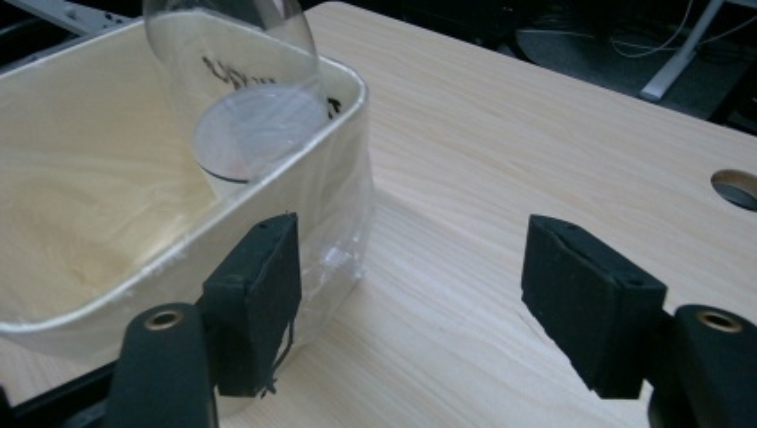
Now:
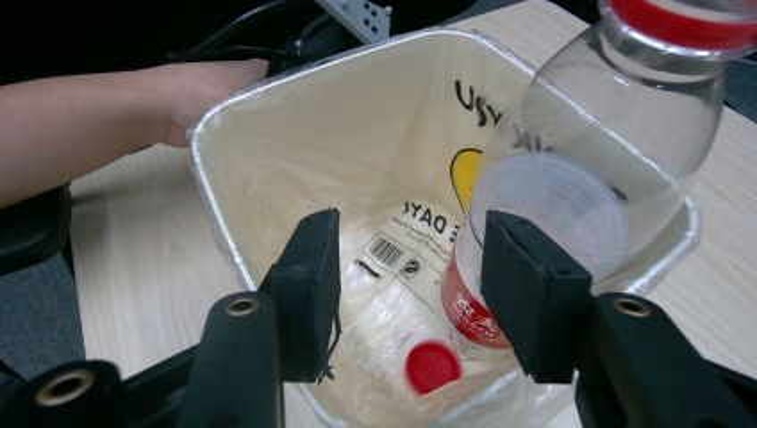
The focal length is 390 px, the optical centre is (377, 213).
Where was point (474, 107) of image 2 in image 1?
[228, 79]
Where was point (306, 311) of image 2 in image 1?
on the gripper
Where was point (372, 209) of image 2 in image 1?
[186, 206]
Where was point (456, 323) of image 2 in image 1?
hidden
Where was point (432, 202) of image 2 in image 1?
hidden
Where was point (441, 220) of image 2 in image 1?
hidden
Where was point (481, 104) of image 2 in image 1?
[230, 72]
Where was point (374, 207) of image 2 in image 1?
[186, 204]
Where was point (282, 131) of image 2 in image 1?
[18, 134]
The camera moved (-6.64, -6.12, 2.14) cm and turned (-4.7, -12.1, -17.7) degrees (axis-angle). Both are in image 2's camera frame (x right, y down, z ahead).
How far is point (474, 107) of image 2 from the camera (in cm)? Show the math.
In image 1: (228, 79)
Lens distortion: small
Without the rotation = (228, 79) rotated by (4.7, 12.1, 17.7) degrees = (363, 23)
Disparity in x = 363 - 474 = -111 px
Pixels from centre = 363 - 377 = -14 px
Depth = (focal length * move right - pixels from centre * move ahead) / disparity = (390 * (-6.64) - (-14) * 2.14) / (-111) = (-2589.6 - (-29.96)) / (-111) = -2559.64 / (-111) = 23.1 cm
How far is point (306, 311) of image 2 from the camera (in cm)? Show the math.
In image 1: it moves with the camera, so can't triangulate
Estimated depth: about 7.2 cm
